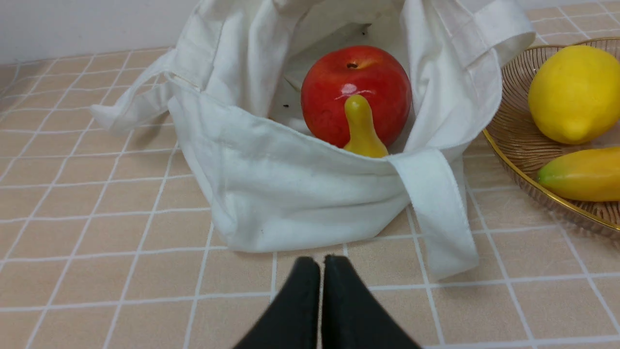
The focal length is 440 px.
The range from the camera to the surface at (417, 137) is 296 mm.
The distance between the lens and the surface at (251, 242) is 271 mm.
As for the surface at (245, 61) and the surface at (549, 299), the farther away is the surface at (245, 61).
Measured from the camera, the surface at (516, 225) is 294 mm away.
From the viewpoint of this photo, the surface at (326, 131) is 303 mm away.
A string stretched from the surface at (417, 137) to the surface at (516, 225) would measure 88 mm.
The surface at (23, 86) appears at a camera distance of 479 mm.
